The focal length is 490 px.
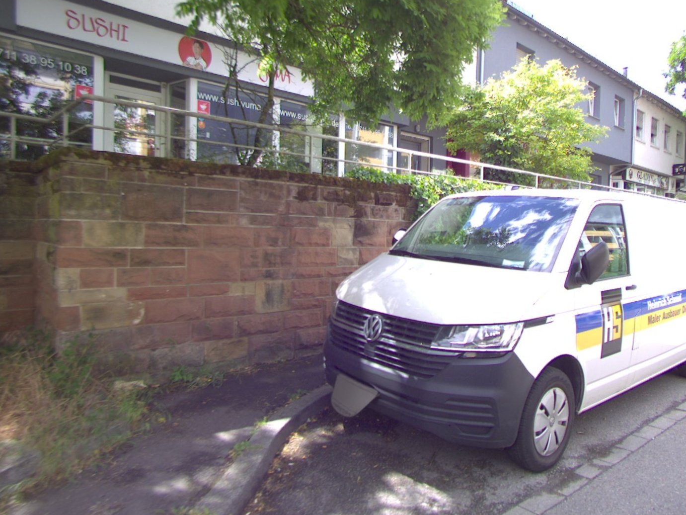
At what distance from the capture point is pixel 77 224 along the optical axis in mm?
3909

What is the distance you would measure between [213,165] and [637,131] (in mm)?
21470

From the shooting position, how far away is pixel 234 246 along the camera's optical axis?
15.5 ft

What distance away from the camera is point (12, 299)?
4.85m

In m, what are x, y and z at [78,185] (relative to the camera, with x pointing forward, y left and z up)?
(3.89, 2.03, 0.54)

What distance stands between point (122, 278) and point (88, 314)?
36 cm

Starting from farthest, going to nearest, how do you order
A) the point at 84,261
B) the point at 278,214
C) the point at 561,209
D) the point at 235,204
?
the point at 278,214 > the point at 235,204 > the point at 84,261 > the point at 561,209

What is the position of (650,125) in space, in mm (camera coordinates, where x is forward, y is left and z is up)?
(21701, -14081, 5806)

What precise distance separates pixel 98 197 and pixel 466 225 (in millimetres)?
3513

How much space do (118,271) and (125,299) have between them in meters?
0.23

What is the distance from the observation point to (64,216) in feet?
12.7

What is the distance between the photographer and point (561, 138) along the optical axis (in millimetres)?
8905

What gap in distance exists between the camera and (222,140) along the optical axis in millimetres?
5290

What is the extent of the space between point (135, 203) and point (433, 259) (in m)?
2.47

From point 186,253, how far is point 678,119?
28.0 m

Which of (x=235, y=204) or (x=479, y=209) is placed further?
(x=479, y=209)

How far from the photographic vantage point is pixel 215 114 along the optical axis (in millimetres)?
4677

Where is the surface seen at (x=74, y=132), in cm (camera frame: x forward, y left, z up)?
(445, 237, 107)

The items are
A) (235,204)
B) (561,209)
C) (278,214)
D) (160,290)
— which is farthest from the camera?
(278,214)

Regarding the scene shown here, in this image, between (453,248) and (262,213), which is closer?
(453,248)

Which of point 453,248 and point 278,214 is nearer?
point 453,248

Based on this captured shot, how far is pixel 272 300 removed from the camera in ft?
16.3

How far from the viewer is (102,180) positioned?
157 inches
